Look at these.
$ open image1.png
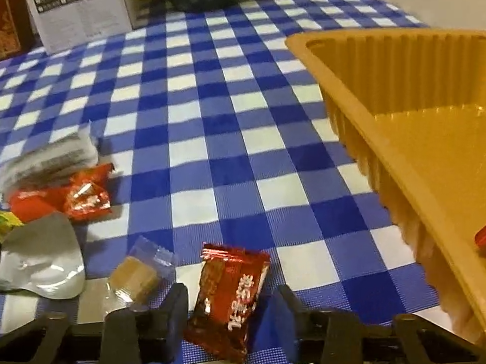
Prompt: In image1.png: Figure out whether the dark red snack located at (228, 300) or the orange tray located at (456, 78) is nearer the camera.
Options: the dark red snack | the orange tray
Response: the dark red snack

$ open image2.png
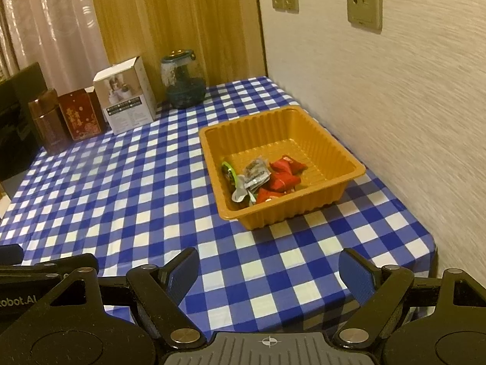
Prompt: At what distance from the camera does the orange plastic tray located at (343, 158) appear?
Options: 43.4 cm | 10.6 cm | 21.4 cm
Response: 43.4 cm

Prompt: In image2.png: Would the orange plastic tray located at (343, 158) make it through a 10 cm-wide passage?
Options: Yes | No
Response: No

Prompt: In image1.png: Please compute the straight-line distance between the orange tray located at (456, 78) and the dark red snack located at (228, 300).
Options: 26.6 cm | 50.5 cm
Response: 26.6 cm

